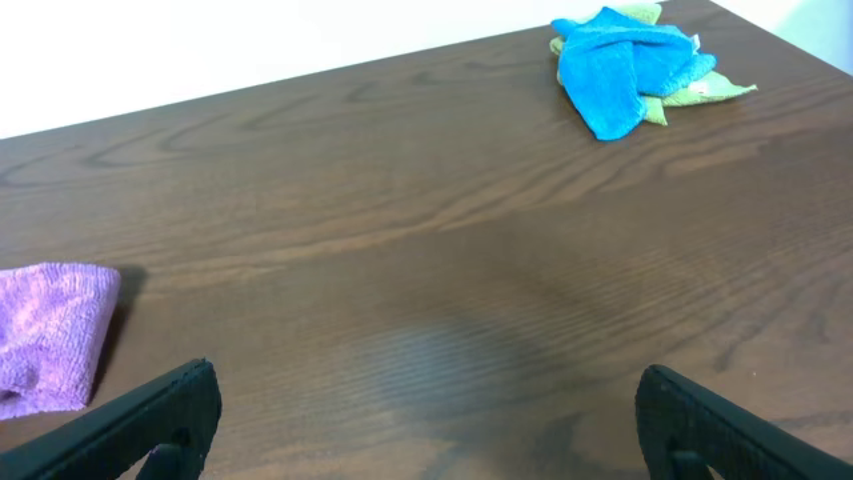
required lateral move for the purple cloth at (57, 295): Left
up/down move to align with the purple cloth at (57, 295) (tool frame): 106 mm down
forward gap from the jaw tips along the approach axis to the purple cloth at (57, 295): 208 mm
